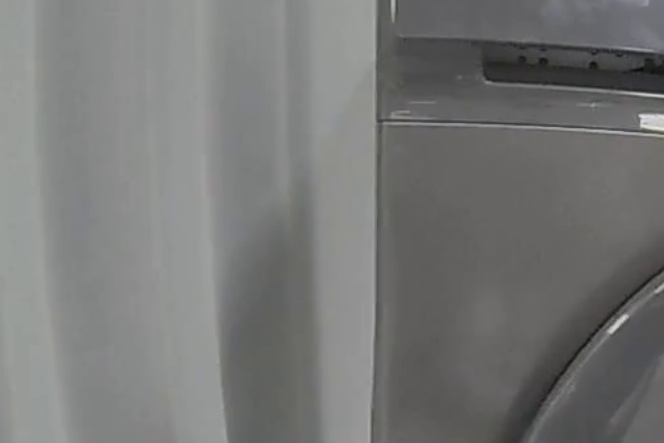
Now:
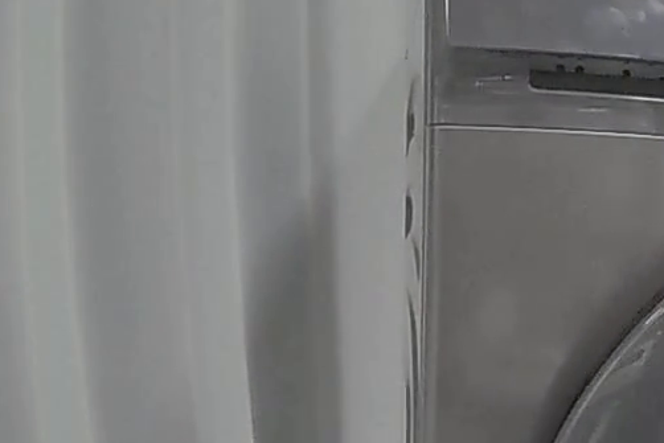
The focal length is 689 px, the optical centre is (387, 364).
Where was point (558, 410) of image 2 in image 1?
[517, 424]
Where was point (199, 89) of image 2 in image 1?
[171, 87]
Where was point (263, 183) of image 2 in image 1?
[237, 183]
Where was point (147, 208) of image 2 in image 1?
[120, 209]
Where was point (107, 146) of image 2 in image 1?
[79, 145]
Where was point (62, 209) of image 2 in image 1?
[34, 210]
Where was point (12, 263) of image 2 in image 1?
out of view
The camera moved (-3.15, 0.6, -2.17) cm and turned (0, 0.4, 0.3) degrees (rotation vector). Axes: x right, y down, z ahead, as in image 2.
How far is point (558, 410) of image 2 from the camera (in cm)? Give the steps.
Same point in image 1: (517, 424)
Lens distortion: small
Without the rotation = (517, 424) rotated by (0, -0.4, -0.3) degrees = (512, 423)
Shift in x = 512 - 558 = -46 px
Pixels from centre = 512 - 387 = 125 px
Depth = (focal length × move right - pixels from centre × move ahead) / shift = (689 × (-3.15) - 125 × (-2.17)) / (-46) = (-2170.35 - (-271.25)) / (-46) = -1899.1 / (-46) = 41.3 cm
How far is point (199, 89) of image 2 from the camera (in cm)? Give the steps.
Same point in image 1: (171, 87)
Lens distortion: too large to triangulate
Depth by eye ≈ 72.4 cm
